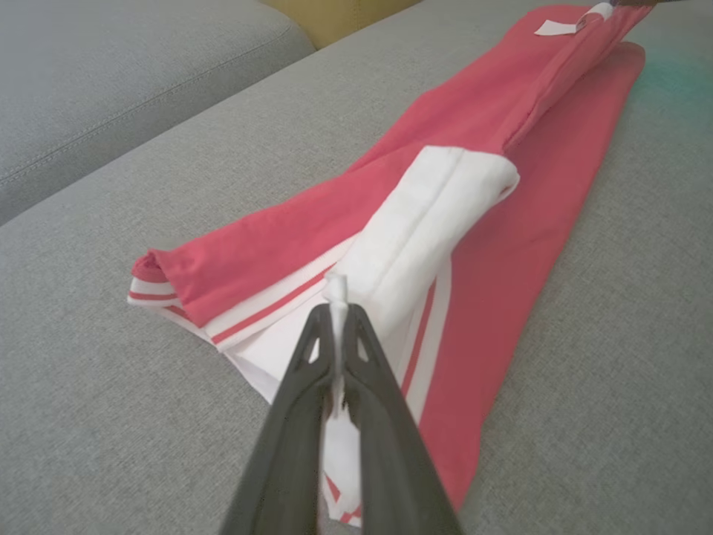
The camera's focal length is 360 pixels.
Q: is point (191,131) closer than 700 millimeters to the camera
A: Yes
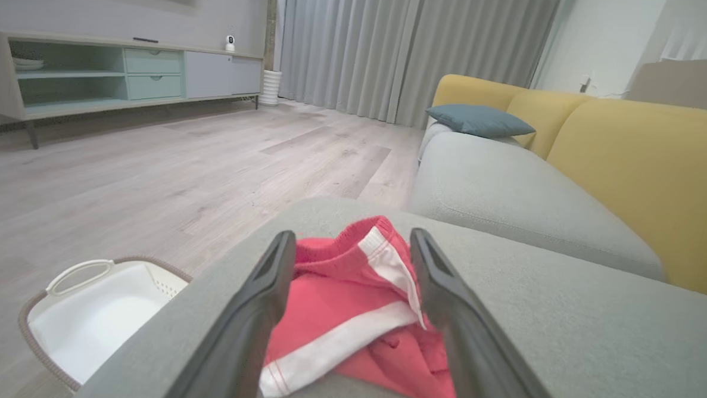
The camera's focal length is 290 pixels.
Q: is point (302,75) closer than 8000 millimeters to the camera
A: Yes
